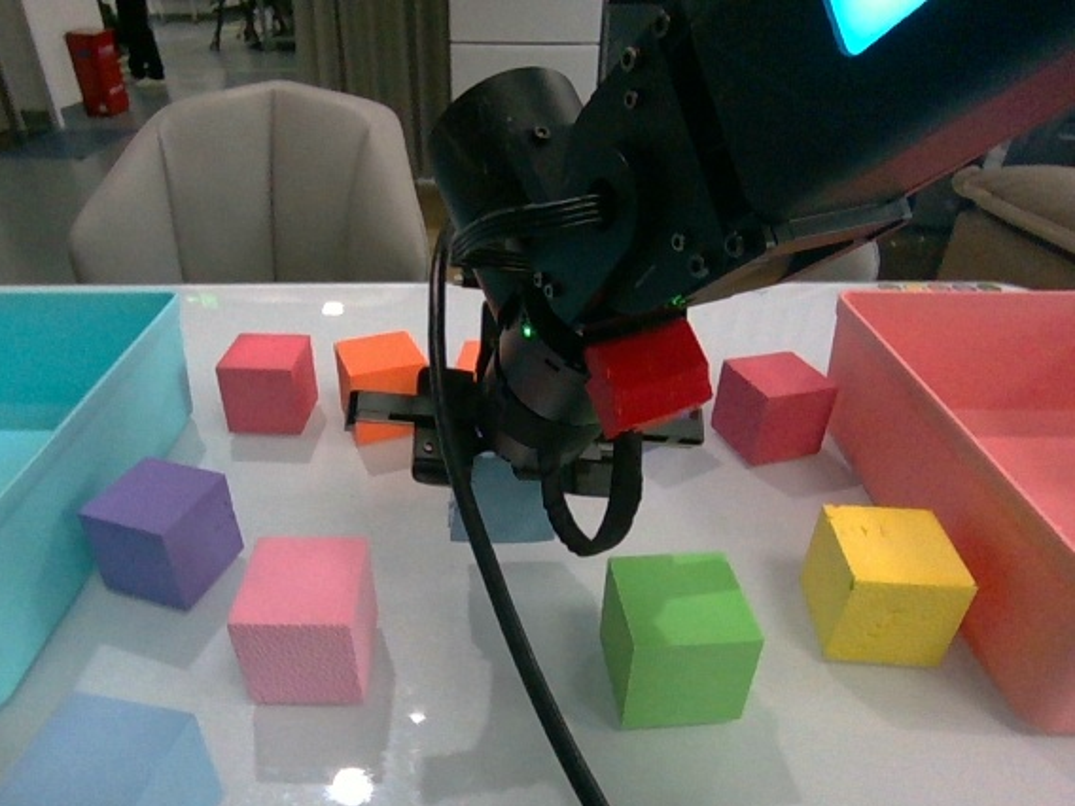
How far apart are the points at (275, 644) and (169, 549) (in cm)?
10.4
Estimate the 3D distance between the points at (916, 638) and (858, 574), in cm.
4.7
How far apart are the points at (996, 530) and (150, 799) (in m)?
0.413
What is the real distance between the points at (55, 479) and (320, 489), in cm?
18.1
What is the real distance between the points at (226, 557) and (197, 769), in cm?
15.3
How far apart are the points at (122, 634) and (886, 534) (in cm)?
44.2
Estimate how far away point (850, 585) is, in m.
0.381
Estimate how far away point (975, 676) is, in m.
0.391
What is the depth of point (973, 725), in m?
0.387
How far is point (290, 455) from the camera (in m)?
0.580
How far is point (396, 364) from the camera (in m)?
0.571
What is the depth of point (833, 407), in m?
0.539
